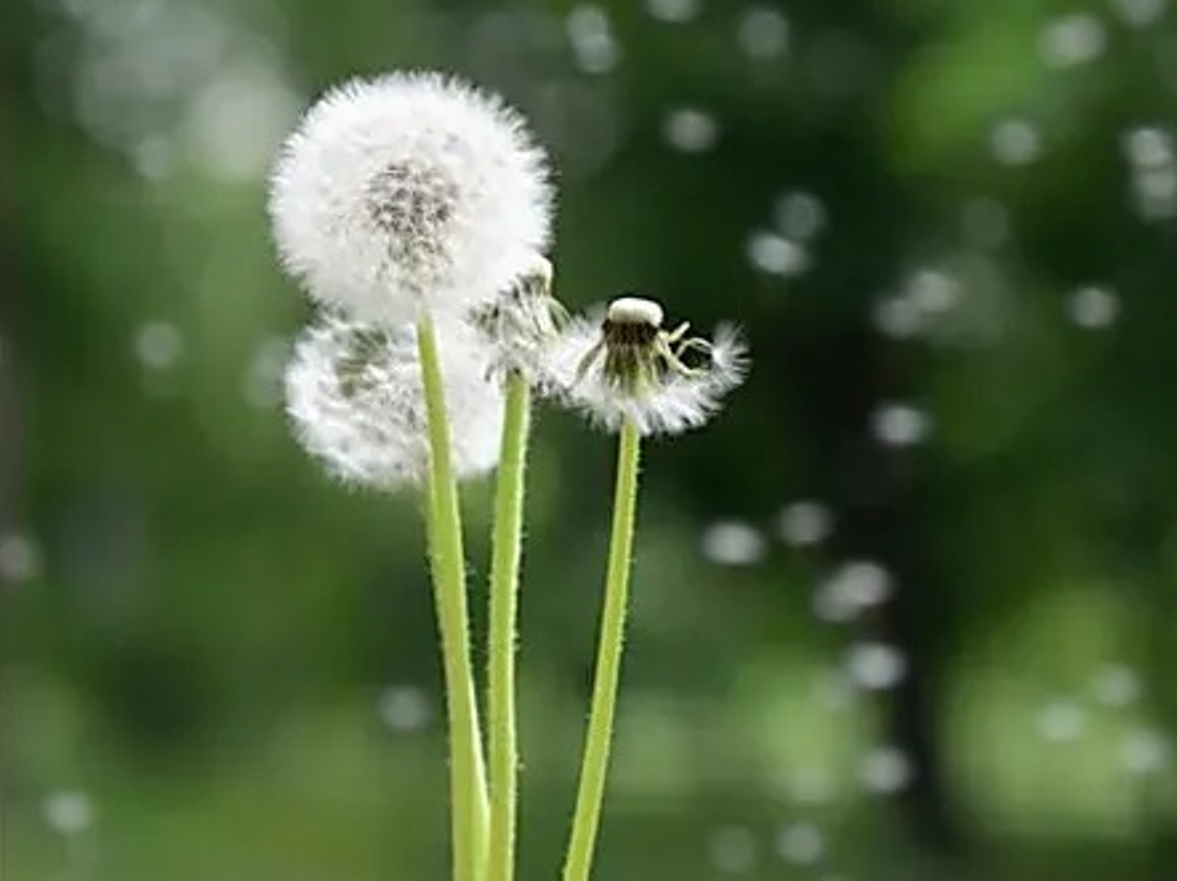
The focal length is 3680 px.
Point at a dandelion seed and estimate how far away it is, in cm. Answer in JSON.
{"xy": [408, 198], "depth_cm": 58.8}
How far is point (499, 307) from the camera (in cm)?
58.8
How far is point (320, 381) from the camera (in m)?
0.620
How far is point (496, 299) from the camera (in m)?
0.587
